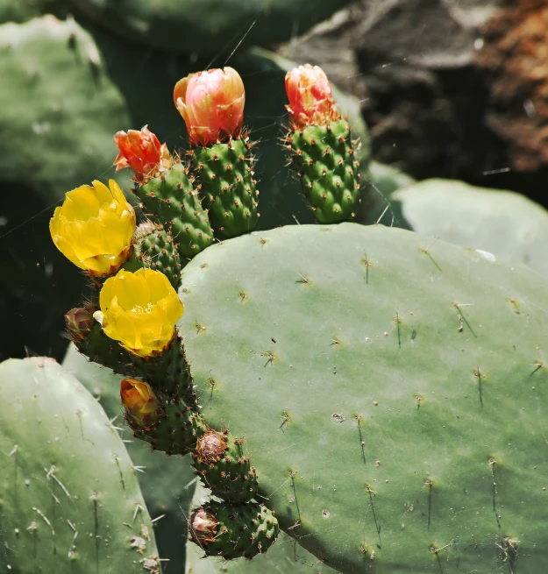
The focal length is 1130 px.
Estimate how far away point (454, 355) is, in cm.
78.1
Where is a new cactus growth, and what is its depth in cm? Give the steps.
Position in the image: (219, 148)
Opposite edges: (205, 73), (237, 234)
Size in pixels = sqrt((237 - 205)^2 + (234 - 73)^2) = 164 px
Real size ≈ 11.5 cm
Distance = focal length * real size / size in pixels = 1130 * 11.5 / 164 = 79.2 cm
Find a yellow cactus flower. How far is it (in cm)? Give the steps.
Position in the image: (95, 228)
Opposite edges: (94, 181), (96, 276)
Size in pixels = sqrt((96 - 94)^2 + (276 - 181)^2) = 95 px
Real size ≈ 5.9 cm
Distance = focal length * real size / size in pixels = 1130 * 5.9 / 95 = 70.2 cm
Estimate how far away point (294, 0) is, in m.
0.994
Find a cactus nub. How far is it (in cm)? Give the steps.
Position in the image: (233, 529)
Opposite edges: (190, 527), (279, 530)
Size in pixels = sqrt((279 - 190)^2 + (530 - 527)^2) = 89 px
Real size ≈ 5.7 cm
Distance = focal length * real size / size in pixels = 1130 * 5.7 / 89 = 72.4 cm
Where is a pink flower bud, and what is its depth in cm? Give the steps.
Position in the image: (211, 105)
Opposite edges: (209, 145), (213, 69)
Size in pixels = sqrt((213 - 209)^2 + (145 - 69)^2) = 76 px
Real size ≈ 5.2 cm
Distance = focal length * real size / size in pixels = 1130 * 5.2 / 76 = 77.3 cm
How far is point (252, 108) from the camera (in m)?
1.049
